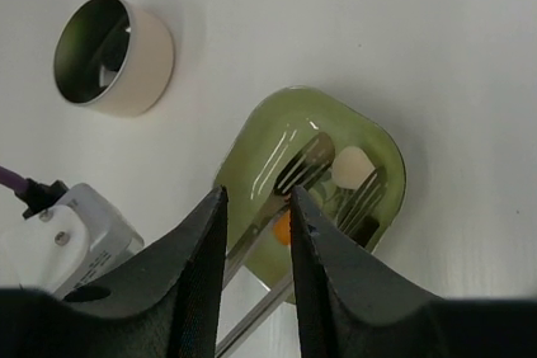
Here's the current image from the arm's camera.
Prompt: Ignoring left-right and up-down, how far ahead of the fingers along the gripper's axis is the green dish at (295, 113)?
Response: About 186 mm.

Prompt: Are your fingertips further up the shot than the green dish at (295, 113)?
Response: No.

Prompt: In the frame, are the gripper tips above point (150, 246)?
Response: Yes.

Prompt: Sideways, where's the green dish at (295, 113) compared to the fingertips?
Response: Approximately 26 mm right.

